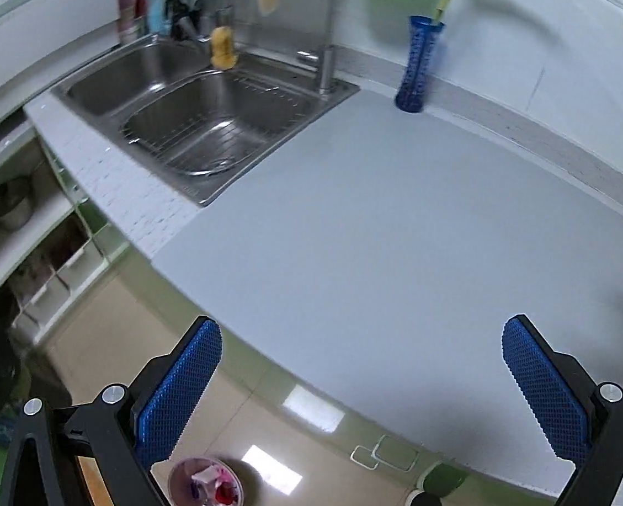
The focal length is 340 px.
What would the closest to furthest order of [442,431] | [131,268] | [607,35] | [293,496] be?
[442,431]
[607,35]
[293,496]
[131,268]

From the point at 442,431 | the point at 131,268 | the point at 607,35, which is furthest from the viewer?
the point at 131,268

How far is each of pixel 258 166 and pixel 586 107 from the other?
552 millimetres

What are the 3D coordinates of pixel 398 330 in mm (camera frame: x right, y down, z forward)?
(84, 78, 325)

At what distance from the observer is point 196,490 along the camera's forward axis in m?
0.806

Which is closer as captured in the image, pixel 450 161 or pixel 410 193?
pixel 410 193

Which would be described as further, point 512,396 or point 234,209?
point 234,209

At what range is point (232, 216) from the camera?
15.99 inches

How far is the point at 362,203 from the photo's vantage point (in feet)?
1.387

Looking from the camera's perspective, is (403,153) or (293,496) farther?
(293,496)

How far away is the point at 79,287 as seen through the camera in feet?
3.759

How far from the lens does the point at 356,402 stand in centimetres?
28.3

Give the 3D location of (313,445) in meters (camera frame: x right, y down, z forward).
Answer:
(-0.015, 0.605, 0.951)

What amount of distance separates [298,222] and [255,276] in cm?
8.8

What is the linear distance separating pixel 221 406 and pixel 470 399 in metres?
0.945

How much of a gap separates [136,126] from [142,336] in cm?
84.9

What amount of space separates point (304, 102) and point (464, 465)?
23.87 inches

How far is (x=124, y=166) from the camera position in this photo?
46.1 centimetres

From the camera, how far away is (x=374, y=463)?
2.910ft

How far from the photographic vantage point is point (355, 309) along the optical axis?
1.111ft

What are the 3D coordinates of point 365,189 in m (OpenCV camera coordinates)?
(0.071, -0.083, 0.438)

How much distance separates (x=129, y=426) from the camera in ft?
0.222

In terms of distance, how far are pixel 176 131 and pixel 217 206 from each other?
15.15 inches
